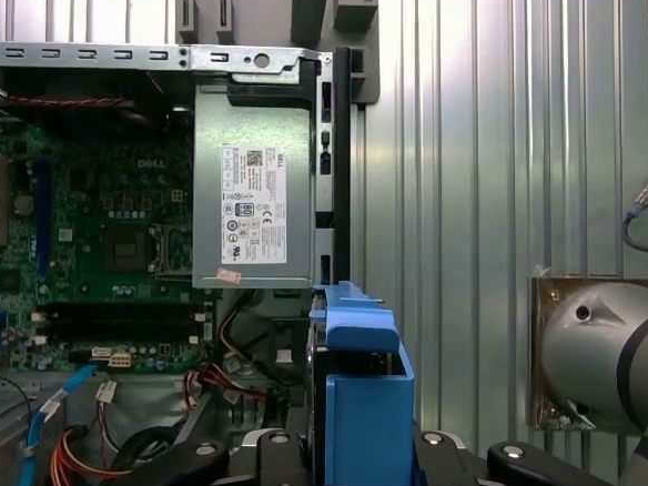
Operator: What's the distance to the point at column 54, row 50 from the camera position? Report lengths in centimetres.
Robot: 27cm
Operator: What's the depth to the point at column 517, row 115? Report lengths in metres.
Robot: 0.47m
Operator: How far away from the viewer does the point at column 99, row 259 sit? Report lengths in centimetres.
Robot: 42cm
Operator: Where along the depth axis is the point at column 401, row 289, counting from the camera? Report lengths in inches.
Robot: 18in
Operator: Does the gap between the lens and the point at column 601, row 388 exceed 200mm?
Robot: yep
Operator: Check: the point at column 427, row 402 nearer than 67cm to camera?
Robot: yep
